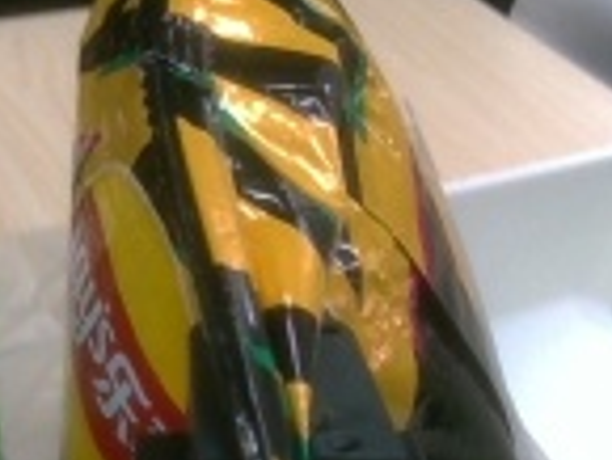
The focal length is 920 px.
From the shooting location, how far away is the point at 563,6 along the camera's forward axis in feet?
8.04

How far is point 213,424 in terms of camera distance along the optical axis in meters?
0.08

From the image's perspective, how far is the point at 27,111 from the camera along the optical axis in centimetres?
48.8

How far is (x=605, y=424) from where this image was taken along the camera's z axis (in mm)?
382

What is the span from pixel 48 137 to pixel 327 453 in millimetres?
423

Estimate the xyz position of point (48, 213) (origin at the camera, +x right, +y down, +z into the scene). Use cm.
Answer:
(-12.2, -0.8, 42.4)

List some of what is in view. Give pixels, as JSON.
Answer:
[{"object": "chip bag", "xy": [238, 132]}]

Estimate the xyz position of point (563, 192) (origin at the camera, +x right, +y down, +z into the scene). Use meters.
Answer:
(0.101, -0.014, 0.386)

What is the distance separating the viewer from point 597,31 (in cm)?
236.1

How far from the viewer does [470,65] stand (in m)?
0.62

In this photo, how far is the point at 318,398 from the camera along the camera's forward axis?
8.7 centimetres

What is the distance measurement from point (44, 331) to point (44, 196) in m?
0.09

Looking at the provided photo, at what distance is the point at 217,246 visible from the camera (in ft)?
0.32
